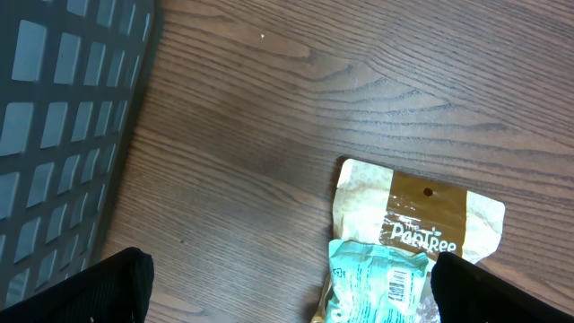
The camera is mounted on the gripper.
In the gripper's own coordinates, how far up or down is the green packet from its approach axis, in cm?
11.4 cm down relative to the gripper axis.
How far across, left or right, is the green packet from the jaws, in cm?
Close to 7.3 cm right.
Forward gap along the gripper's pointing direction between gripper tips and the green packet, in cm?
10.1 cm along the approach axis.
